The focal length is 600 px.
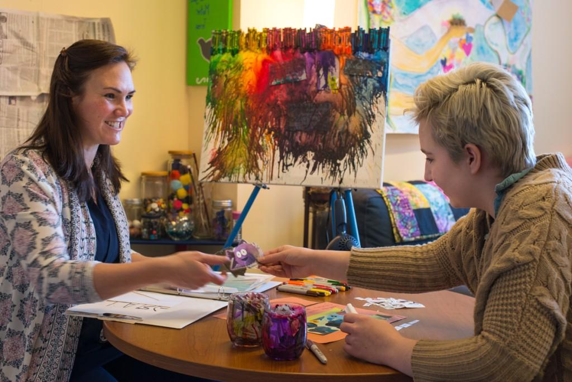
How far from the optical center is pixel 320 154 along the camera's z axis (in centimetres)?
233

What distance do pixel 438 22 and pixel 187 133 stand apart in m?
1.85

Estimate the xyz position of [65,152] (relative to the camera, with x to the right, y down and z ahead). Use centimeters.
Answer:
(-58, -10, 158)

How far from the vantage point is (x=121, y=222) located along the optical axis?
177 cm

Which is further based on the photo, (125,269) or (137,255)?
(137,255)

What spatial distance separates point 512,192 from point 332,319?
521 mm

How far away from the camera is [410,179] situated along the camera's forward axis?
13.3 feet

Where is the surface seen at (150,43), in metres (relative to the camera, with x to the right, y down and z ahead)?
(-0.74, -0.80, 3.24)

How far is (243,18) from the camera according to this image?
317 cm

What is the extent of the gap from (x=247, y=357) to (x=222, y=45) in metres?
1.64

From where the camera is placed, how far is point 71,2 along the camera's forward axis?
2.84 metres

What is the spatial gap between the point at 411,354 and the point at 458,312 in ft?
1.60

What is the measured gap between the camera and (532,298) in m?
1.06

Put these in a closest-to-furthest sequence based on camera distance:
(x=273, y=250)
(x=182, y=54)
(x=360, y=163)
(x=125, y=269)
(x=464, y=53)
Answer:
1. (x=125, y=269)
2. (x=273, y=250)
3. (x=360, y=163)
4. (x=182, y=54)
5. (x=464, y=53)

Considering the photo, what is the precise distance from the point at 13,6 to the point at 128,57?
3.90ft

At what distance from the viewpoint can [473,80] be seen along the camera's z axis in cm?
122

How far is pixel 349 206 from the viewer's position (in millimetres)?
2332

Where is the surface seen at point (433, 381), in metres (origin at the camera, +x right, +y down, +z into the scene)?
(0.27, 0.35, 1.10)

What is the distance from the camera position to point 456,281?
1.48 m

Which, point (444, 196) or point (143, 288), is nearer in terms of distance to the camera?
point (143, 288)

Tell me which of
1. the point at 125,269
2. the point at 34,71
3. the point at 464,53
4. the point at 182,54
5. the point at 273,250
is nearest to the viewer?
the point at 125,269

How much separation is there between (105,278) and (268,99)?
1281mm
